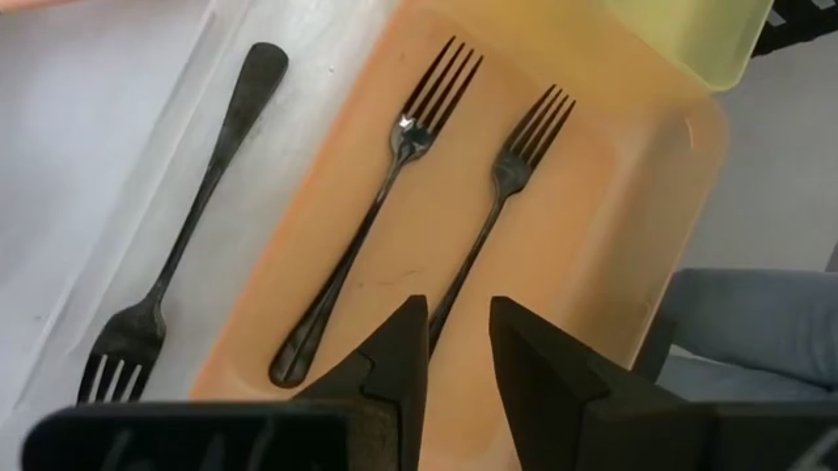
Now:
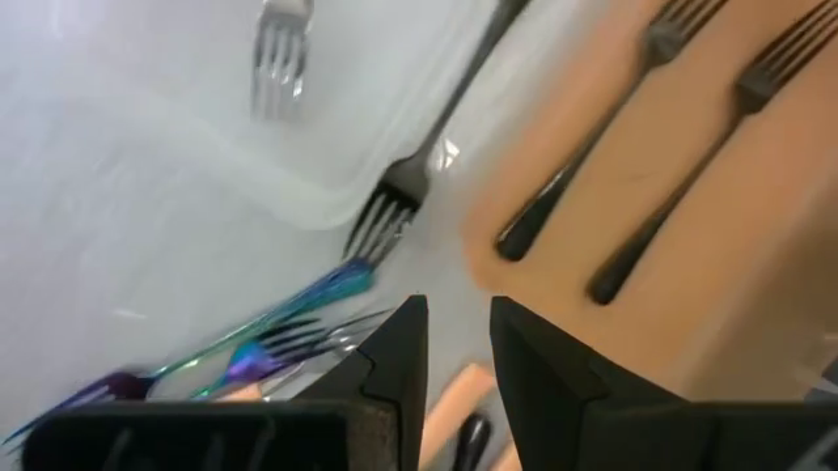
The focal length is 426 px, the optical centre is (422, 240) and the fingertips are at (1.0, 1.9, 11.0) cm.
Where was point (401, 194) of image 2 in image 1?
[128, 351]
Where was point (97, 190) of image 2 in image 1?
out of view
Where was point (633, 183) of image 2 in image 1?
[409, 277]
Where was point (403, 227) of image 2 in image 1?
[138, 389]
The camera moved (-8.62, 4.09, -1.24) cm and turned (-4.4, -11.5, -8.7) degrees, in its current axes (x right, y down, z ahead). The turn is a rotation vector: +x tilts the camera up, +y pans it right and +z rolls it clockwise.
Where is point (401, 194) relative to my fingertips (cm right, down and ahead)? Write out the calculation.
Same point in image 1: (128, 351)
Lens distortion: small
Without the rotation = (128, 351) rotated by (4.4, 11.5, 8.7) degrees = (234, 273)
Parallax in x = 234 - 401 = -167 px
Pixels from centre = 234 - 422 = -188 px
Depth = (focal length * move right - pixels from centre * move ahead) / parallax = (426 * (-8.62) - (-188) * (-1.24)) / (-167) = (-3672.12 - 233.12) / (-167) = -3905.24 / (-167) = 23.4 cm
Right of the camera = (x - centre x) * depth / focal length = (401 - 422) * 23.4 / 426 = -1.2 cm
Down from the camera = (y - centre y) * depth / focal length = (194 - 240) * 23.4 / 426 = -2.5 cm
Offset = (right, down, depth) - fingertips = (-1.2, -2.5, 23.4) - (1.0, 1.9, 11.0) = (-2.2, -4.4, 12.4) cm
Is that point where the fingertips would close? no
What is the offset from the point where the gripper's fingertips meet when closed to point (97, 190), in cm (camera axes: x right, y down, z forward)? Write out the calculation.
Same point in image 1: out of view, so can't triangulate
Estimated depth ≈ 22.0 cm
Right of the camera ≈ -17.1 cm
Down from the camera ≈ -2.6 cm
Offset = (right, down, depth) - fingertips = (-17.1, -2.6, 22.0) - (1.0, 1.9, 11.0) = (-18.1, -4.5, 11.0) cm
Is that point where the fingertips would close? no
